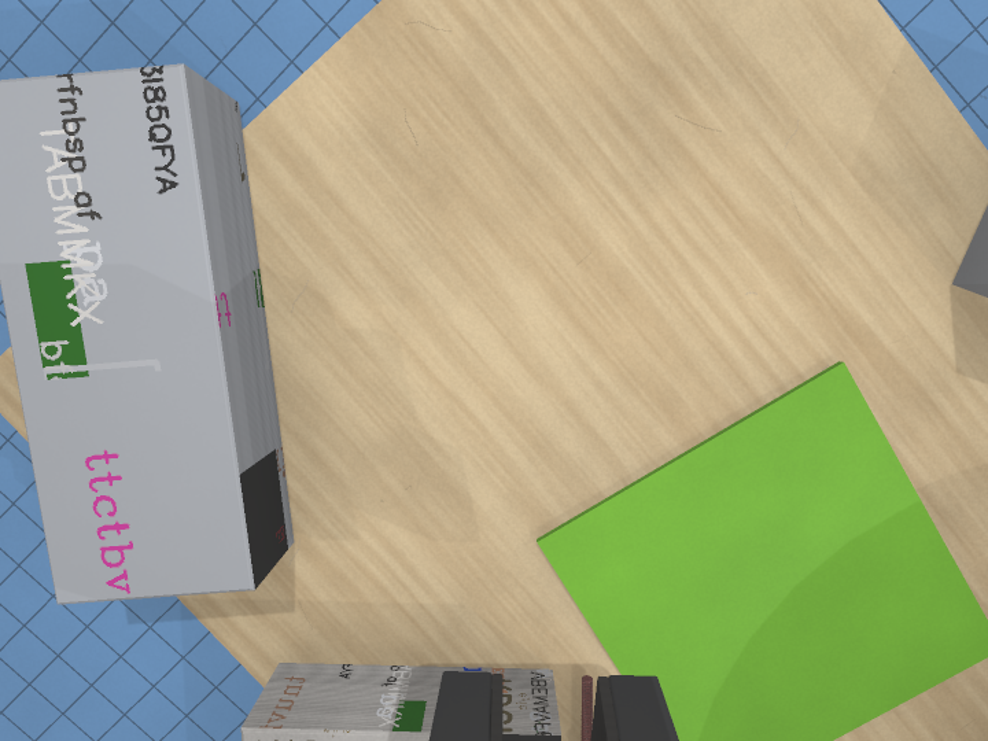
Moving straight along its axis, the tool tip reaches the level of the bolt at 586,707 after 2.9 cm.
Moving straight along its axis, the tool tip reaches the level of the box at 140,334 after 3.4 cm.
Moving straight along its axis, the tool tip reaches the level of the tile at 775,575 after 4.1 cm.
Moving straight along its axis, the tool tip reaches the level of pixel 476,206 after 7.0 cm.
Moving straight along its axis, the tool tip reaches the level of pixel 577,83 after 7.8 cm.
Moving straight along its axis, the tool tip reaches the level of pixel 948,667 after 3.5 cm.
